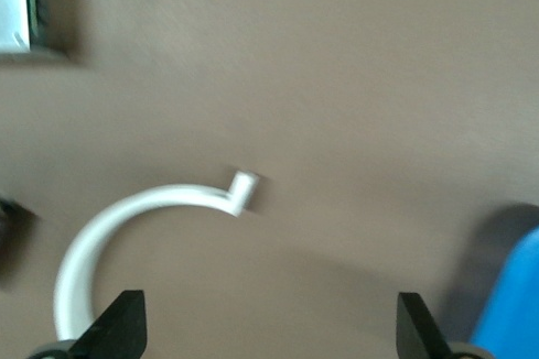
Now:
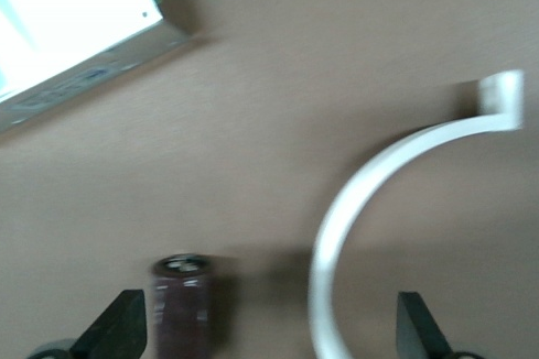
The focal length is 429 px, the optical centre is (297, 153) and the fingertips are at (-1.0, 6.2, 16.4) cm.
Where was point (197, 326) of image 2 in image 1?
out of view
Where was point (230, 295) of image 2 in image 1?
[25, 239]
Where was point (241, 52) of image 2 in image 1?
[97, 81]
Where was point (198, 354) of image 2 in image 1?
out of view
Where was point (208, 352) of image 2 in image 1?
out of view
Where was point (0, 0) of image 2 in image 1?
out of view
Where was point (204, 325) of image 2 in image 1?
out of view
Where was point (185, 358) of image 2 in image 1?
out of view
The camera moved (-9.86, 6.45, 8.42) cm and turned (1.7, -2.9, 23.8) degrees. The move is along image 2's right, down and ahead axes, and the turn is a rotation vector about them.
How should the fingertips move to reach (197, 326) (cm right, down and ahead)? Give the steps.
Match in image 1: out of view, so can't triangulate
Depth by eye ≈ 19.8 cm
Right of the camera = (x − centre x) × depth / focal length = (197 − 297) × 19.8 / 429 = -4.6 cm
Down from the camera = (y − centre y) × depth / focal length = (326 − 153) × 19.8 / 429 = 8.0 cm
Offset = (right, down, depth) − fingertips = (-4.6, 8.0, 19.8) − (-1.0, 6.2, 16.4) = (-3.6, 1.8, 3.4) cm
Between the fingers? no
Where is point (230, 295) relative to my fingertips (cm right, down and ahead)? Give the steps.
Match in image 1: (25, 239)
Lens distortion: small
With the camera's turn undone = (25, 239) rotated by (-1.7, 2.9, -23.8) degrees = (110, 346)
Disparity in x = 110 − 230 = -120 px
Pixels from centre = 110 − 297 = -187 px
Depth = (focal length × move right − pixels from centre × move ahead) / disparity = (429 × (-9.86) − (-187) × 8.42) / (-120) = (-4229.94 − (-1574.54)) / (-120) = -2655.4 / (-120) = 22.1 cm
Right of the camera = (x − centre x) × depth / focal length = (230 − 297) × 22.1 / 429 = -3.5 cm
Down from the camera = (y − centre y) × depth / focal length = (295 − 153) × 22.1 / 429 = 7.3 cm
Offset = (right, down, depth) − fingertips = (-3.5, 7.3, 22.1) − (-1.0, 6.2, 16.4) = (-2.5, 1.1, 5.7) cm
Between the fingers? no
